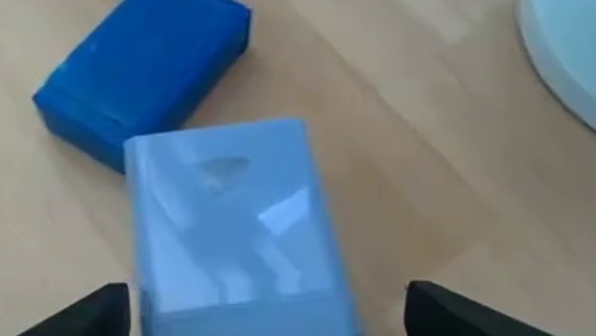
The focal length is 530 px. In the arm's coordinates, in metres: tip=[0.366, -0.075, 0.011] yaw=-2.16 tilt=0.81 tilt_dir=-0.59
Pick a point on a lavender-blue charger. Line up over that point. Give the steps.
Lavender-blue charger: at (243, 244)
Spot straight below the gripper: (274, 305)
Error right in the image: about -0.007 m
Error up in the image: about 0.014 m
Image right, in the arm's axes = (cos(yaw), sin(yaw)) = (cos(-2.16), sin(-2.16)) = (-0.556, -0.831)
Image up, in the arm's axes = (-sin(yaw), cos(yaw)) = (0.831, -0.556)
Move = error right * image right + error up * image up = -0.007 * (-0.556, -0.831) + 0.014 * (0.831, -0.556) = (0.016, -0.002) m
Target = tip + move = (0.366, -0.075) + (0.016, -0.002) = (0.382, -0.077) m
Length of the move = sqrt(0.016^2 + (-0.002)^2) = 0.016 m
Already lined up (within 0.02 m)? 0.016 < 0.02, so yes
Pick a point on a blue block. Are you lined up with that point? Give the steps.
Blue block: at (146, 63)
Spot straight below the gripper: (274, 305)
Error right in the image: about -0.033 m
Error up in the image: about 0.072 m
Image right, in the arm's axes = (cos(yaw), sin(yaw)) = (cos(-2.16), sin(-2.16)) = (-0.556, -0.831)
Image up, in the arm's axes = (-sin(yaw), cos(yaw)) = (0.831, -0.556)
Move = error right * image right + error up * image up = -0.033 * (-0.556, -0.831) + 0.072 * (0.831, -0.556) = (0.078, -0.013) m
Target = tip + move = (0.366, -0.075) + (0.078, -0.013) = (0.444, -0.088) m
Length of the move = sqrt(0.078^2 + (-0.013)^2) = 0.079 m
Lined up (within 0.02 m)? 0.079 >= 0.02, so no
